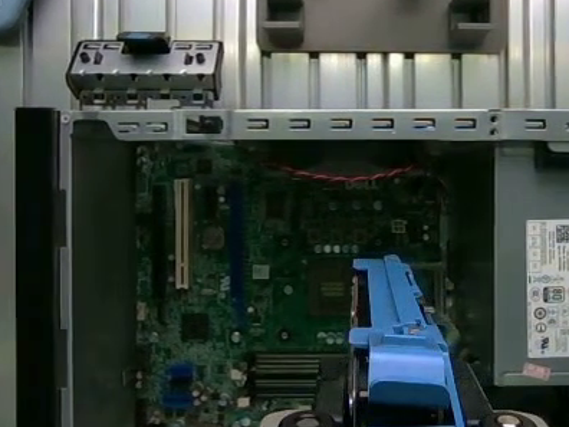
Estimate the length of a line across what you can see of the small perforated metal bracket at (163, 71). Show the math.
True size ≈ 9.1 cm
Edge pixels: (66, 71), (219, 71)
Apparent size = 219 - 66 = 153 px
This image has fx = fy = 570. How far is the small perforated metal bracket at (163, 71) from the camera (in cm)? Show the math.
Depth = focal length · true size / apparent size = 570 · 9.1 / 153 = 33.9 cm
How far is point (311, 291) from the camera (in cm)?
45.5
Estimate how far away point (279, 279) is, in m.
0.455
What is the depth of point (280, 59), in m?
0.472
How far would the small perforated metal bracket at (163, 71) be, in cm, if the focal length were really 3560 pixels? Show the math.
Depth = focal length · true size / apparent size = 3560 · 9.1 / 153 = 211.7 cm
